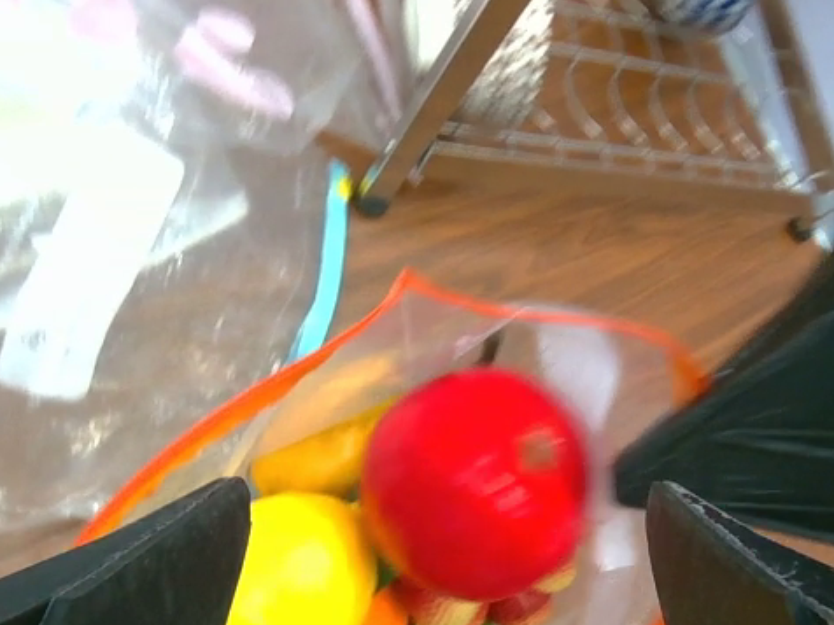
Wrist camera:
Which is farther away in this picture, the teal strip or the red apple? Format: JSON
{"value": "teal strip"}
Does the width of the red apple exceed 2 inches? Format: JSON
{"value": true}
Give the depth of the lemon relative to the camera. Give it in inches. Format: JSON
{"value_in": 8.5}
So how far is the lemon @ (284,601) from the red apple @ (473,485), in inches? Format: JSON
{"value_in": 2.9}
